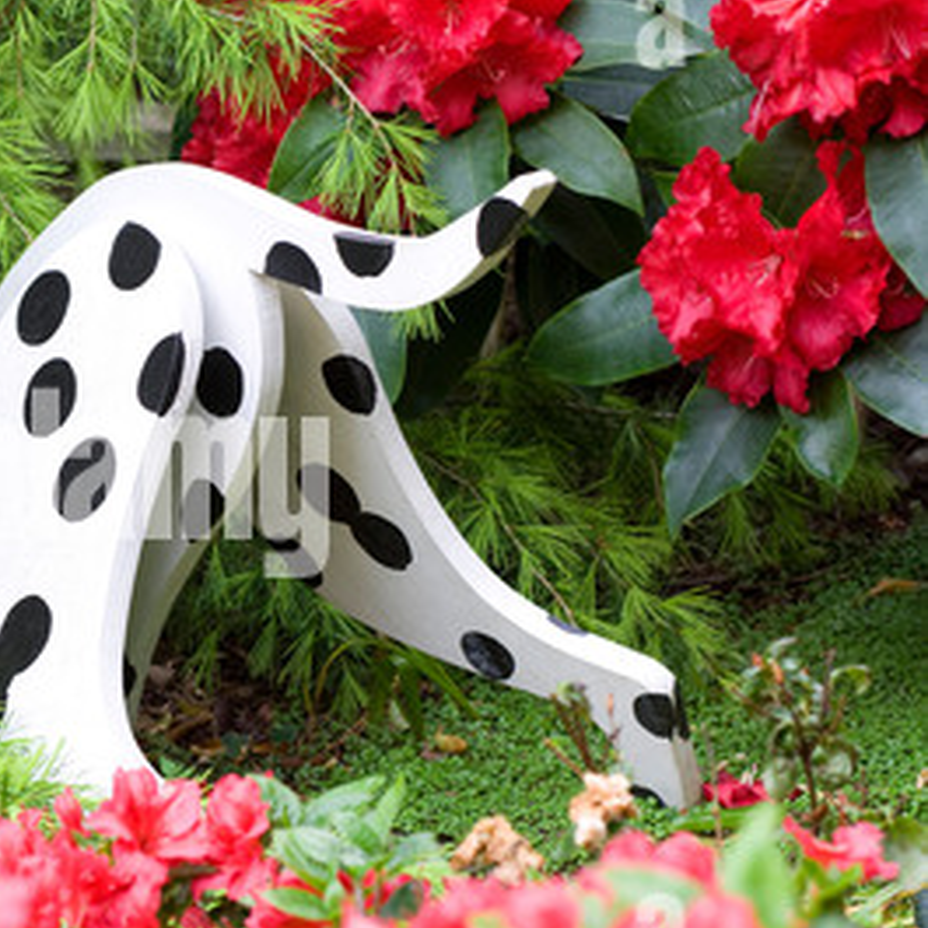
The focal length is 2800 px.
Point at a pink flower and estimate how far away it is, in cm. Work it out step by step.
Location: (765, 281)
Edges: (642, 278), (887, 281)
Apparent size = √((887 - 642)² + (281 - 278)²) = 245 px
Physical size ≈ 14.2 cm
Depth = focal length · physical size / apparent size = 2800 · 14.2 / 245 = 162.3 cm
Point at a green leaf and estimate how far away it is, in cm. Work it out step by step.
Location: (712, 453)
Edges: (667, 523), (744, 407)
Apparent size = √((744 - 667)² + (523 - 407)²) = 139 px
Physical size ≈ 8.4 cm
Depth = focal length · physical size / apparent size = 2800 · 8.4 / 139 = 169.2 cm
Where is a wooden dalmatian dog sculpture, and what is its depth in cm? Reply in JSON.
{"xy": [180, 453], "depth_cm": 155.5}
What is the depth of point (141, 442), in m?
1.518
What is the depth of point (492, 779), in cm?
170.5
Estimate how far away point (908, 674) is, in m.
1.783
